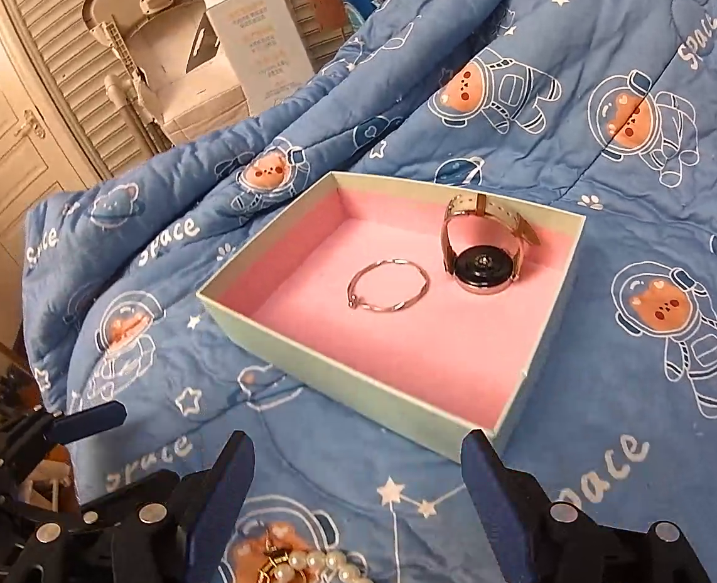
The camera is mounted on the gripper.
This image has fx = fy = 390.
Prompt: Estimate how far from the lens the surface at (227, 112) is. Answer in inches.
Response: roughly 42.5 inches

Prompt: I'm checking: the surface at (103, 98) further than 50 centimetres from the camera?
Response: yep

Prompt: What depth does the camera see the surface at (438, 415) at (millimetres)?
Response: roughly 139 millimetres

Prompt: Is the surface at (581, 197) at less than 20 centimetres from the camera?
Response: nope

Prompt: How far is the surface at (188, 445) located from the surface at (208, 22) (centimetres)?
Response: roughly 61.9 centimetres

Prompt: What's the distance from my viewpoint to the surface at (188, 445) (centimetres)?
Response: roughly 21.2 centimetres

